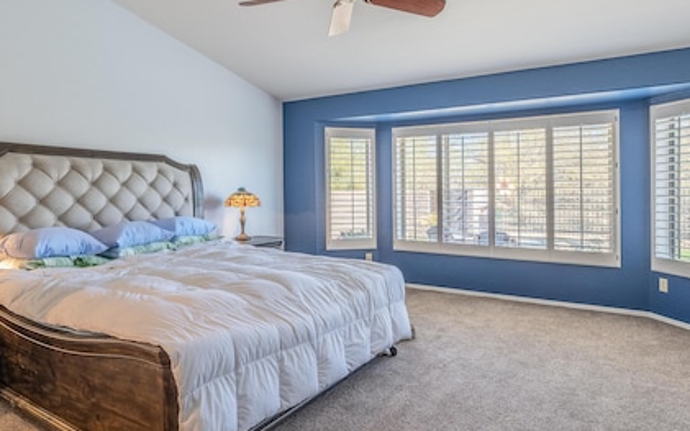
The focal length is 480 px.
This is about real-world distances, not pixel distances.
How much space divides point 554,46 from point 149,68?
3.80 meters

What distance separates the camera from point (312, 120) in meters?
6.10

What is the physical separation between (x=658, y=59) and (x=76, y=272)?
486cm

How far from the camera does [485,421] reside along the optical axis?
8.52 ft

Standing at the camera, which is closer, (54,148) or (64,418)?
(64,418)

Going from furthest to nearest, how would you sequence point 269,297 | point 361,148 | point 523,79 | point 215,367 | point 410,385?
point 361,148
point 523,79
point 410,385
point 269,297
point 215,367

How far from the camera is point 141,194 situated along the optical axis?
4.44 m

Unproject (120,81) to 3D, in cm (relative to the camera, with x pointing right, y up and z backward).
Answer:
(-209, 125, -439)

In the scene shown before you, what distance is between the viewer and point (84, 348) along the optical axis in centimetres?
209

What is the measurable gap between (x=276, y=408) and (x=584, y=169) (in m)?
4.07

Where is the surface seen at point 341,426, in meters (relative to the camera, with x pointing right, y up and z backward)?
(-0.02, -1.13, -2.54)

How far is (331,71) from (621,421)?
4.12m

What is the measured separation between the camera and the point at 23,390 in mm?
2592

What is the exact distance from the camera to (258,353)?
2.19 metres

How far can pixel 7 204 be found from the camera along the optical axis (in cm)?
348

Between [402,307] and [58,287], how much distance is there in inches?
87.9

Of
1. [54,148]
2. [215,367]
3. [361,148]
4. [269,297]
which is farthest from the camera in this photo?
[361,148]

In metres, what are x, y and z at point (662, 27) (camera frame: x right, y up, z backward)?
(2.48, 1.47, -3.74)

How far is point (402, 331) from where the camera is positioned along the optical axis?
3510 mm

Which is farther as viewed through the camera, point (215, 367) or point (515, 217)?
point (515, 217)

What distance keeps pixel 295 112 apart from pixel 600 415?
4830mm

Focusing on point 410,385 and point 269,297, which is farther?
point 410,385

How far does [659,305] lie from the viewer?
15.1ft
